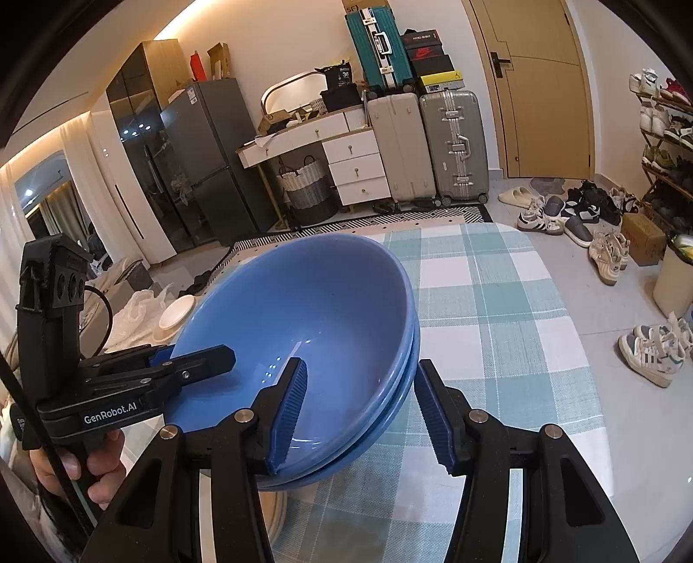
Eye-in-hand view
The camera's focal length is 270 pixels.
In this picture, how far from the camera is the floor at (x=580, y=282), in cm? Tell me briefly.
In camera coordinates, the floor at (x=580, y=282) has a depth of 91.5 cm.

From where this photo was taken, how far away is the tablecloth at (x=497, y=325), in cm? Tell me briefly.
The camera sees the tablecloth at (x=497, y=325) at a depth of 31.2 cm.

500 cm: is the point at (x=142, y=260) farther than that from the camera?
No.

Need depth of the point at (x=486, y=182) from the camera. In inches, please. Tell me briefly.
In this image, the depth of the point at (x=486, y=182) is roughly 62.3 in.

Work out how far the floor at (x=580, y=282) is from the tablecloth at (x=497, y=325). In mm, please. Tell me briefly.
From the floor at (x=580, y=282) to the tablecloth at (x=497, y=325) it is 1056 mm.

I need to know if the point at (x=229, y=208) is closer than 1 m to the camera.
No.

